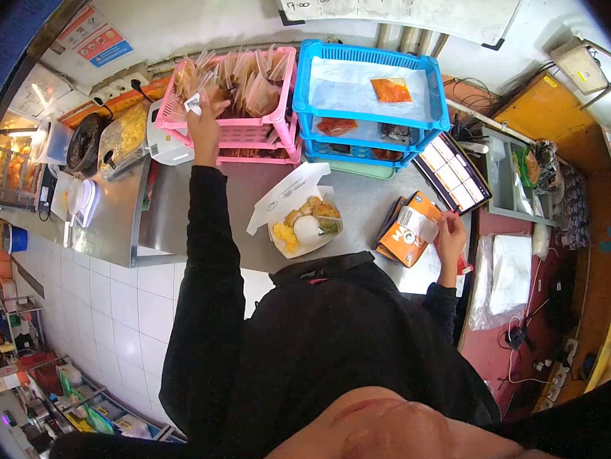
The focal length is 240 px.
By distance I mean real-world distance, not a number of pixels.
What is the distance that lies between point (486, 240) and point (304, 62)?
708mm

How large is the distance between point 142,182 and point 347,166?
713 millimetres

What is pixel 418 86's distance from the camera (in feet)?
1.38

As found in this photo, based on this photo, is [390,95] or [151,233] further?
[151,233]

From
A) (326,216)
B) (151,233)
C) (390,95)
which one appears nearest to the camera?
(390,95)

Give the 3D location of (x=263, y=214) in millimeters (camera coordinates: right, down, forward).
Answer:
(-111, -40, 626)

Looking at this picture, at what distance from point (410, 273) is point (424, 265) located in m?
0.06

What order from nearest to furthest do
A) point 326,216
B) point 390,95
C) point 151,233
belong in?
point 390,95 < point 326,216 < point 151,233

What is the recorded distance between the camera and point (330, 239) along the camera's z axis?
69.9cm

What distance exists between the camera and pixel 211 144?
381mm

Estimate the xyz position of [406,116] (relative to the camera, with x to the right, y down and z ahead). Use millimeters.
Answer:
(209, -233, 421)

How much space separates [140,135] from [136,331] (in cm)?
176.9

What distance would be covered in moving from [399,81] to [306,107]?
23.3cm

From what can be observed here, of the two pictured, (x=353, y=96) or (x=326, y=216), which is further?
(x=326, y=216)

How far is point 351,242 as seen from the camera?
2.307 ft

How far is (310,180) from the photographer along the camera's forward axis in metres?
0.65

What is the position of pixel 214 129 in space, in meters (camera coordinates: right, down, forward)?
(-0.161, -0.180, 0.376)

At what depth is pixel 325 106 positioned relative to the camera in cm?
43.9

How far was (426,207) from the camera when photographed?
1.864 feet

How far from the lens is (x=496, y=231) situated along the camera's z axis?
64.9 centimetres

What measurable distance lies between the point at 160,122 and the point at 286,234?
0.47m

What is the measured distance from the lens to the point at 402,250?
56.9 centimetres
